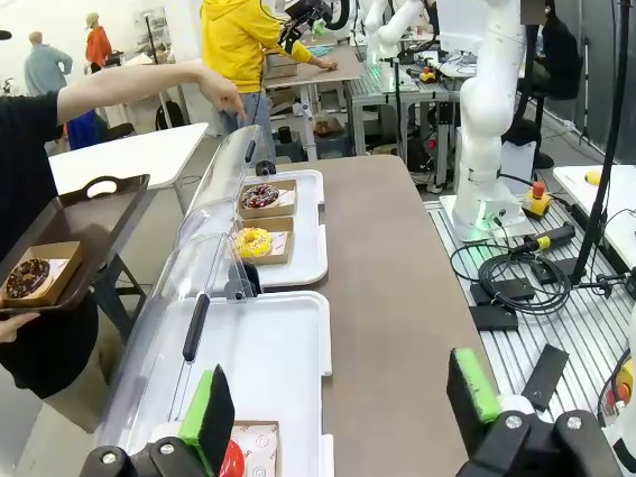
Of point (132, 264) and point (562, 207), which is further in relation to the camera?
point (132, 264)

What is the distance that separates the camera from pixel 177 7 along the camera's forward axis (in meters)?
3.18

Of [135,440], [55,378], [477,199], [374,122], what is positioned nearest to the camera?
[135,440]

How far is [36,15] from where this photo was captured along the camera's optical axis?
361.3 centimetres

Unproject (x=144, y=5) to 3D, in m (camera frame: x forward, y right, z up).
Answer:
(3.936, -2.015, 2.771)

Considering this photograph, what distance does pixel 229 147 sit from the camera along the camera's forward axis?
90.8 cm

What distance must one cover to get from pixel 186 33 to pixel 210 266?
3.55m

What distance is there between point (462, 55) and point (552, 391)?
8.111 ft

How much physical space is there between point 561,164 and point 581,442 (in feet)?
11.73

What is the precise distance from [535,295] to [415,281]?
1.153 ft

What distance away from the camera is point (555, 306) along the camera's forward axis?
31.15 inches

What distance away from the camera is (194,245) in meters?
0.61

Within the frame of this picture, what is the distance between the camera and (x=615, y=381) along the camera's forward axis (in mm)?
585

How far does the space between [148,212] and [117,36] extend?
2.74 m

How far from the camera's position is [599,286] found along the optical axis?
761 mm

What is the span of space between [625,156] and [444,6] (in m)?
2.17

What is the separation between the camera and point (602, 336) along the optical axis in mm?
723

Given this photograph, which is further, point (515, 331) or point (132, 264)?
point (132, 264)

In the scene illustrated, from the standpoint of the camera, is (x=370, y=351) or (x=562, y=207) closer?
(x=370, y=351)

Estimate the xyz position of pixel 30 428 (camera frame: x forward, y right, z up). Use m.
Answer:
(1.422, -1.347, -0.891)

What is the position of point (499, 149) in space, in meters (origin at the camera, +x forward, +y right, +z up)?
(0.974, 0.475, 0.232)

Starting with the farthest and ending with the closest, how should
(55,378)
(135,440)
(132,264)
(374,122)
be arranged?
(374,122), (132,264), (55,378), (135,440)

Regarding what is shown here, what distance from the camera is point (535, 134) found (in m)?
2.12
